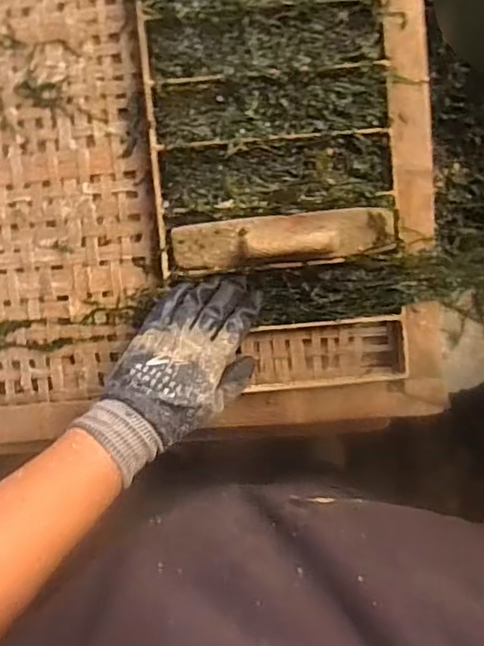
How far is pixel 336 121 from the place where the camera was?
1.763 ft

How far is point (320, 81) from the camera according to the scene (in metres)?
0.535

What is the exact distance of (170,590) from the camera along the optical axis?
0.241m

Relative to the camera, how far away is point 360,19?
533 millimetres

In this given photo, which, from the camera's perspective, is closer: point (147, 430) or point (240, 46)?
point (147, 430)

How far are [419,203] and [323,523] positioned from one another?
37.7cm

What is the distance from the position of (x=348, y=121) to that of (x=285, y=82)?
7.0 centimetres

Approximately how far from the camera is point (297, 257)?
1.774 feet

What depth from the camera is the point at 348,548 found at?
0.269 metres

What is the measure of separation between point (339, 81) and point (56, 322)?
36.3cm

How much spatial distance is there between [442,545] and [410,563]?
0.026 m

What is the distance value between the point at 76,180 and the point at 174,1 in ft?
0.626

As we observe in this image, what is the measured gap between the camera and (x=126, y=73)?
55.2 cm

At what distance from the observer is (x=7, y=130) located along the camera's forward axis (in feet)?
1.826

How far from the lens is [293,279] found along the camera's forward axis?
1.792 feet

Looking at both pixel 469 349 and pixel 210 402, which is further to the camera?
pixel 469 349

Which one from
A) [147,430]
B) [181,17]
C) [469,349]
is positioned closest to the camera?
[147,430]

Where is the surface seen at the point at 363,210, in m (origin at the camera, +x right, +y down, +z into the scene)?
(0.113, -0.104, 0.530)

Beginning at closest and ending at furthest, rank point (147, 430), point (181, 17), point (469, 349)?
point (147, 430) → point (181, 17) → point (469, 349)

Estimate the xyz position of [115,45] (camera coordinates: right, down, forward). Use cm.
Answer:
(-12.4, -27.1, 55.0)

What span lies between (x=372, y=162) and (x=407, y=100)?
0.068 meters

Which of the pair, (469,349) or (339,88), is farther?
(469,349)

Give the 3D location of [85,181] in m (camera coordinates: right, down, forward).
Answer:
(-0.157, -0.140, 0.558)
